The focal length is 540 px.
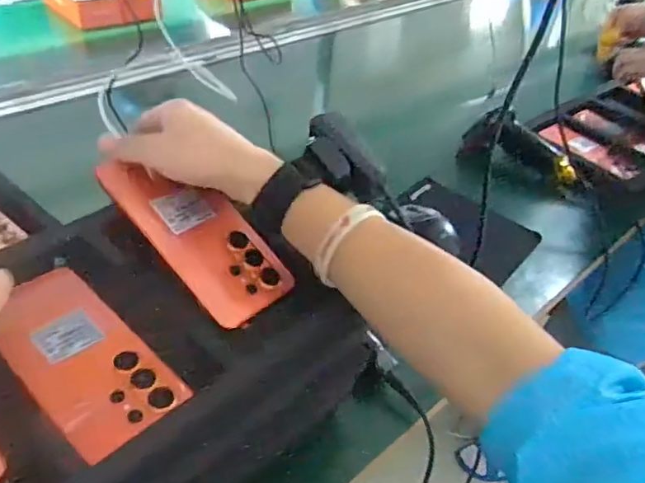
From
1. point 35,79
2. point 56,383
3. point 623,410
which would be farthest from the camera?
point 35,79

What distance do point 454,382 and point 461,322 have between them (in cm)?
4.0

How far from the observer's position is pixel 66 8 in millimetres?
1211

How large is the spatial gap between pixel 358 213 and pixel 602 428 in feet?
0.633

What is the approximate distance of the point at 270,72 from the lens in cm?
199.6

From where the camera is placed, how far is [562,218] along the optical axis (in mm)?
865

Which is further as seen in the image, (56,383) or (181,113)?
(181,113)

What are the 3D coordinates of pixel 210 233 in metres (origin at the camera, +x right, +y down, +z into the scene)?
(-0.091, -0.003, 0.440)

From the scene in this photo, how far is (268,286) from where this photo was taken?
1.408 ft

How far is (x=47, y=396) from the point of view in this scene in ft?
1.080

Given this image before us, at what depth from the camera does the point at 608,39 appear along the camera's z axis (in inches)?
40.22

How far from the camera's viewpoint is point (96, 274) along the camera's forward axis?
421mm

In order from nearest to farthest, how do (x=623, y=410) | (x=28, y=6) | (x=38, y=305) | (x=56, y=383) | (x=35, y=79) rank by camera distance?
(x=623, y=410)
(x=56, y=383)
(x=38, y=305)
(x=35, y=79)
(x=28, y=6)

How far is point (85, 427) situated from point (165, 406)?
49 millimetres

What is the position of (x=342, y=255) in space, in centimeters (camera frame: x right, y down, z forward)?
(1.3, 1.2, 37.9)

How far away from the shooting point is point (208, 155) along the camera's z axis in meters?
0.423

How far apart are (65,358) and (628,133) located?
995 mm

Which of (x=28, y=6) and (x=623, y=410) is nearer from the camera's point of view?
(x=623, y=410)

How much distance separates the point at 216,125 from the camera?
0.423m

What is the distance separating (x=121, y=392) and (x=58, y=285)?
0.381ft

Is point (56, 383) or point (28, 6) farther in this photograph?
point (28, 6)

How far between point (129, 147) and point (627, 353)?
1.057m

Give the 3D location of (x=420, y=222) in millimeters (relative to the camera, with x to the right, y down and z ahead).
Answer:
(126, -19, 726)
